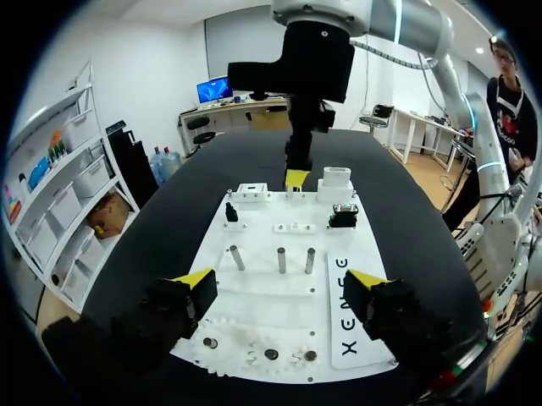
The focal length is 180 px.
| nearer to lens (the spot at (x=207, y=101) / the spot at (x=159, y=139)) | the spot at (x=159, y=139) |
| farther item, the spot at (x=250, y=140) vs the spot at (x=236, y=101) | the spot at (x=236, y=101) |
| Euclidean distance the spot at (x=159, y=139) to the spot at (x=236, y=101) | 1.27 meters |
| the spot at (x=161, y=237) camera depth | 0.27 meters |
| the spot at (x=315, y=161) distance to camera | 0.45 meters |
